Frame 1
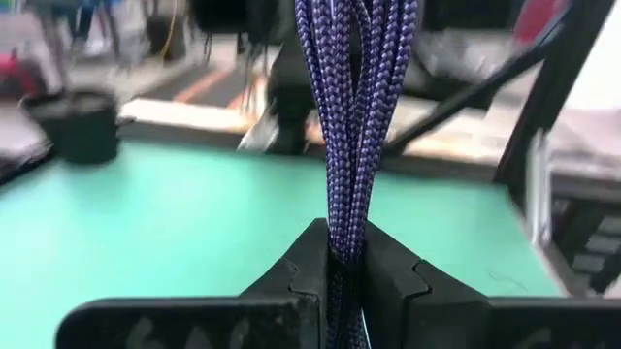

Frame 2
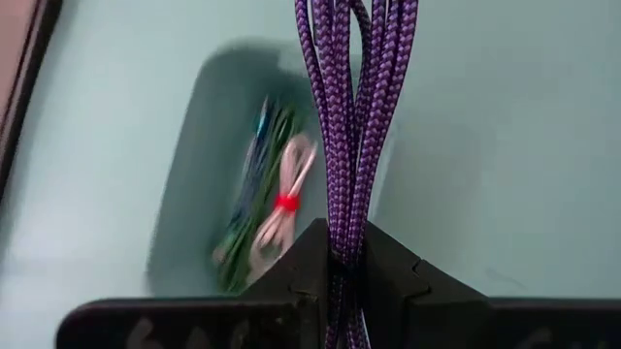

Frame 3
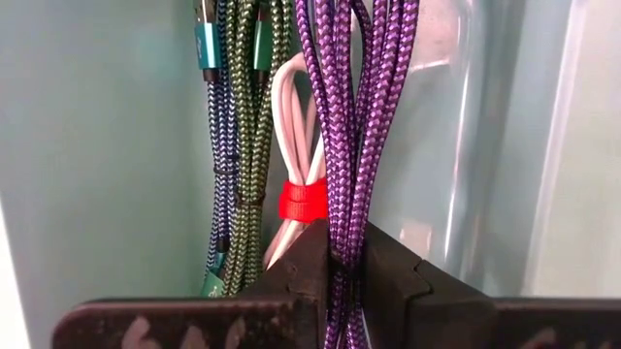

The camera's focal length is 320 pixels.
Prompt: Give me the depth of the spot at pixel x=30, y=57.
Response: 0.090 m

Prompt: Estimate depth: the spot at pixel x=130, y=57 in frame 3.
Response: 0.116 m

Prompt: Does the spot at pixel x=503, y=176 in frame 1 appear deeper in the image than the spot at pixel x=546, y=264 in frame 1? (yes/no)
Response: yes

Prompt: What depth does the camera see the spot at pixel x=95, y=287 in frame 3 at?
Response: 0.111 m

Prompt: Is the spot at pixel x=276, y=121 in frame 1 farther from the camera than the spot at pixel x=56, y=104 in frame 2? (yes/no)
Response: yes

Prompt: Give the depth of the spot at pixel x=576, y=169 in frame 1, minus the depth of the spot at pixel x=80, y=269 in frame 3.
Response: 0.433 m

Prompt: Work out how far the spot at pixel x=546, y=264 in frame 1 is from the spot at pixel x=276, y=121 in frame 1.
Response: 0.433 m

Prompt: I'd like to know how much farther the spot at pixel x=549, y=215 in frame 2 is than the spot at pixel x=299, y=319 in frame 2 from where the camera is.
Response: 0.209 m

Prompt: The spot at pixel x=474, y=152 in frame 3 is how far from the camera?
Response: 0.127 m

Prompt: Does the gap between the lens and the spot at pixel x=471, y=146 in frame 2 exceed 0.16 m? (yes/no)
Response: yes

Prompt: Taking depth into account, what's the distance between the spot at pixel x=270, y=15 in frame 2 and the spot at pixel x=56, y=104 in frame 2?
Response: 0.263 m

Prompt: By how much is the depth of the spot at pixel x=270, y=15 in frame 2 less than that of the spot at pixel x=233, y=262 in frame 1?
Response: 0.047 m

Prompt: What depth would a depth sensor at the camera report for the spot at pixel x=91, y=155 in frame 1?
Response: 0.482 m

